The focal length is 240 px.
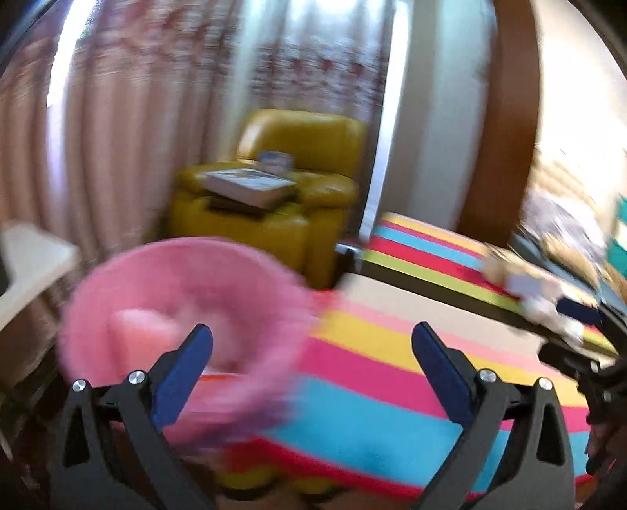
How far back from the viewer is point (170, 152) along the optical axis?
1031 mm

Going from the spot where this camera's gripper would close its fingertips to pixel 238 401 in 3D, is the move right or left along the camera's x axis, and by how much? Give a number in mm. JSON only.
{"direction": "left", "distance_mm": 46}

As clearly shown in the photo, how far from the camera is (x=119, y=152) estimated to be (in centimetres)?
66.7

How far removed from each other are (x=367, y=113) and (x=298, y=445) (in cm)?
183.0

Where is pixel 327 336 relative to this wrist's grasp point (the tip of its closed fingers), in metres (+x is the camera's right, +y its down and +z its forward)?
(0.014, 0.043, 0.103)

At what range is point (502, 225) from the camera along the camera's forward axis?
0.697 metres

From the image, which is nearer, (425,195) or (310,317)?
(310,317)

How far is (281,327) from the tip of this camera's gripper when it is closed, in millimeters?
71

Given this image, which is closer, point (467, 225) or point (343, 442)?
point (343, 442)

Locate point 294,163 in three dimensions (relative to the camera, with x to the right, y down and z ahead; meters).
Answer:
(-0.119, -0.597, 1.442)

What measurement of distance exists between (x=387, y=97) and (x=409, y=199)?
753mm

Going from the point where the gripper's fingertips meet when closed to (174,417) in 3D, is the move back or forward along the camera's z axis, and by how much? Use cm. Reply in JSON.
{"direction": "back", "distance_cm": 6.6}

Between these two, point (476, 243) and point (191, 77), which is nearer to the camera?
point (476, 243)

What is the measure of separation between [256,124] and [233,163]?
13.60 inches

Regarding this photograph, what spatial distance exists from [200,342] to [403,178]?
5.324 ft

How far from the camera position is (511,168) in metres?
0.595

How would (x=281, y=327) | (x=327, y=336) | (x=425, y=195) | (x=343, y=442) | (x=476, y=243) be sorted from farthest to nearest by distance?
(x=425, y=195) → (x=476, y=243) → (x=327, y=336) → (x=281, y=327) → (x=343, y=442)

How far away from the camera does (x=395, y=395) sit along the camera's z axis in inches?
6.95

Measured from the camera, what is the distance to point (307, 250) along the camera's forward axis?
39.68 inches

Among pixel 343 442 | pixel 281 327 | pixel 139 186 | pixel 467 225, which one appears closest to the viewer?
pixel 343 442

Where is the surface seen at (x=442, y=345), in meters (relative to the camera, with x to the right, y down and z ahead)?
(0.055, 0.037, 0.088)

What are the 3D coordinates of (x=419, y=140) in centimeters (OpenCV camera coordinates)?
(68.9, -76.3, 131.8)

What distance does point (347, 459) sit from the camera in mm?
126

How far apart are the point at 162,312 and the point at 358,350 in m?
0.258

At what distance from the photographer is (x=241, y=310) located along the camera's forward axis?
12.06 inches

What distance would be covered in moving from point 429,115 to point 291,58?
3.682 feet

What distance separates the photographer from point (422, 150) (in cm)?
134.0
